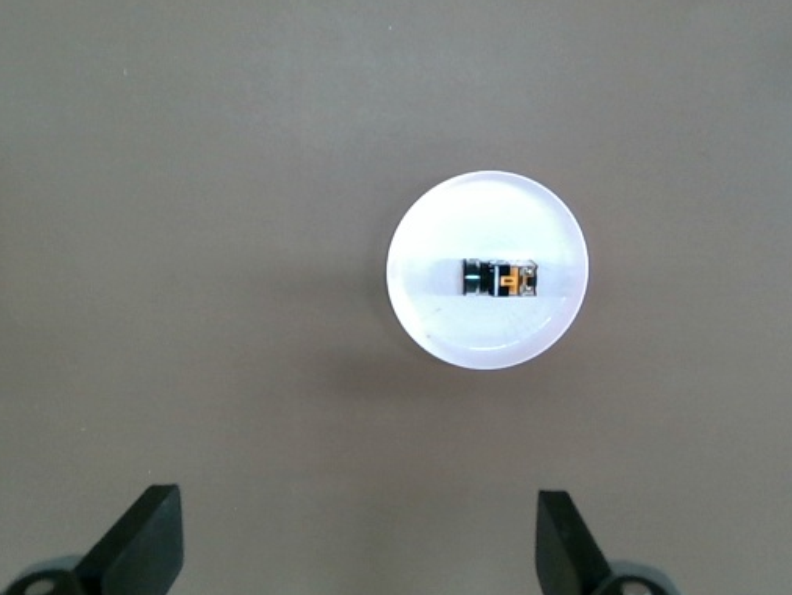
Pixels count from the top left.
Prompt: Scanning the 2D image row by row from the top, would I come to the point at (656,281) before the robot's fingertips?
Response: Yes.

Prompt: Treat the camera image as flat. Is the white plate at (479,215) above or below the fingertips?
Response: Above.

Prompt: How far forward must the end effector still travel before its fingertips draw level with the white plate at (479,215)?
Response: 411 millimetres.

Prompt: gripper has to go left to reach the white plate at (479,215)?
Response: No.

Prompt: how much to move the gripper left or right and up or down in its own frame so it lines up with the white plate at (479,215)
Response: 84 millimetres right and 77 millimetres up.

